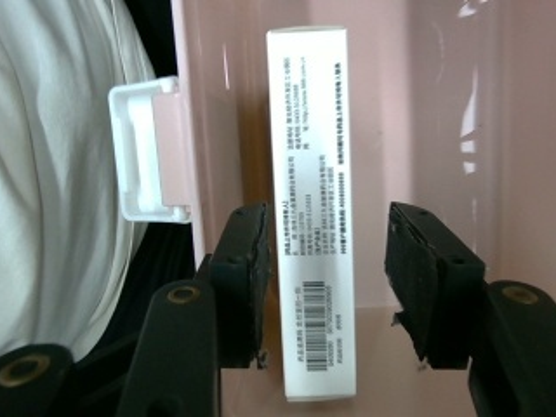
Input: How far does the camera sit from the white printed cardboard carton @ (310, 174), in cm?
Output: 13.5 centimetres
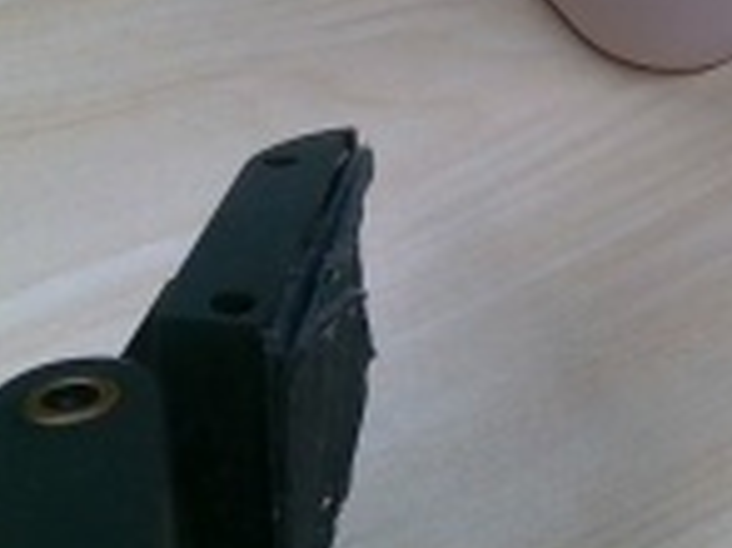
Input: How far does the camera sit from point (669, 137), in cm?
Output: 18.1 centimetres
